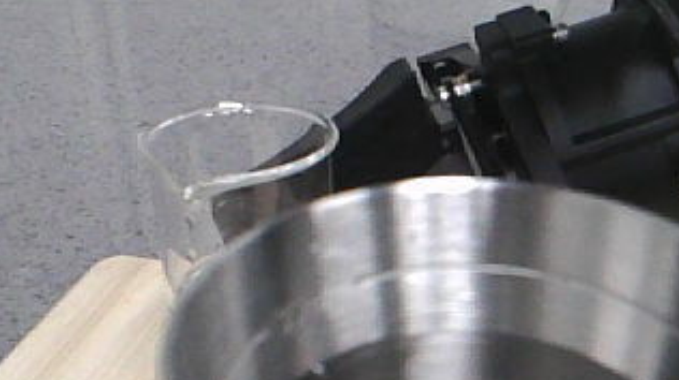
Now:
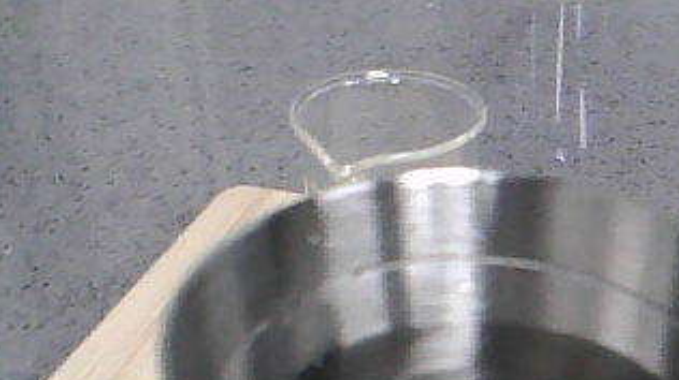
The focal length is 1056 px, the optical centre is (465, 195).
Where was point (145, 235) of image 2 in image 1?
[22, 306]
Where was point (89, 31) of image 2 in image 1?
out of view
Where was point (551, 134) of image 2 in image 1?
hidden
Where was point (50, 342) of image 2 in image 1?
out of view
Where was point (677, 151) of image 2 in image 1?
hidden
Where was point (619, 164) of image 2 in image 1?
hidden
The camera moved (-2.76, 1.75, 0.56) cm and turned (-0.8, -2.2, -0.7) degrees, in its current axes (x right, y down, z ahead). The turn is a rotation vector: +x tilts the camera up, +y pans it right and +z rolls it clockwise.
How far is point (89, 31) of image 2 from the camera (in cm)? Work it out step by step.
Same point in image 1: out of view, so can't triangulate
Estimated depth ~ 51.9 cm
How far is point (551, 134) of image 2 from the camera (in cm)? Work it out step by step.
Same point in image 1: hidden, so can't triangulate
Estimated depth ~ 42.9 cm
